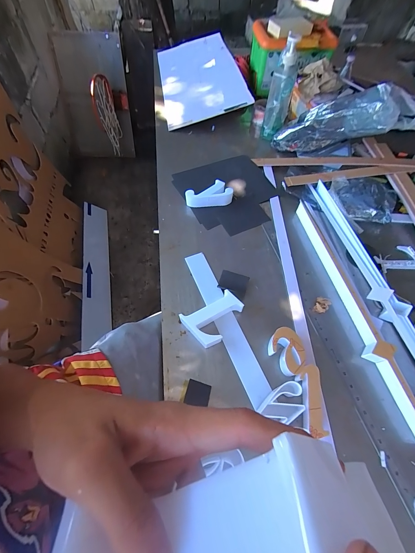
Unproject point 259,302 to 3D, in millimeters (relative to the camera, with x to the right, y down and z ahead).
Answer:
(127, 65, 616)

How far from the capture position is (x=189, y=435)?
124 millimetres

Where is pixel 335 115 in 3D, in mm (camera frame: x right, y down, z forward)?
(381, -479, 748)

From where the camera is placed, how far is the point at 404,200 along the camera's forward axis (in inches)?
30.87

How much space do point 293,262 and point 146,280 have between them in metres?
1.051

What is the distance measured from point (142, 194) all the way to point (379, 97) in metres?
1.471

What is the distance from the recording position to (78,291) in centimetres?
139.1

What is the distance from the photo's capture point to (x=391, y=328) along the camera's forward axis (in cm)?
59.4

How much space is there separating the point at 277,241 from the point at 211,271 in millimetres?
212

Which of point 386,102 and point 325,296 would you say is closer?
point 325,296

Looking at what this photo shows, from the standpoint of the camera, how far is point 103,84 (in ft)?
5.877

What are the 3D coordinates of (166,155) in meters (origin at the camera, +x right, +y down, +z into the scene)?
(-0.149, -0.438, 0.906)

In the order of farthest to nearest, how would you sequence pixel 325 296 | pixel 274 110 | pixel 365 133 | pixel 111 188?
pixel 111 188, pixel 274 110, pixel 365 133, pixel 325 296

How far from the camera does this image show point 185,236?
723 mm

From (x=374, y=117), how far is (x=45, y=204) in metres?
1.574

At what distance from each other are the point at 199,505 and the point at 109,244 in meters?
1.764

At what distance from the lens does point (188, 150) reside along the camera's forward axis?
90.4cm

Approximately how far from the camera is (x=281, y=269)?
0.648 m

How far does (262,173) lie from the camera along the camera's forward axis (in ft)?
2.770

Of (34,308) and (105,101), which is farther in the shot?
(105,101)

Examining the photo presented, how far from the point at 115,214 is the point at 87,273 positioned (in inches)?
21.66

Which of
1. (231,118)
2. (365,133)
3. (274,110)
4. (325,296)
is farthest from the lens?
(231,118)

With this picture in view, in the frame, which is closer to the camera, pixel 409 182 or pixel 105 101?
pixel 409 182
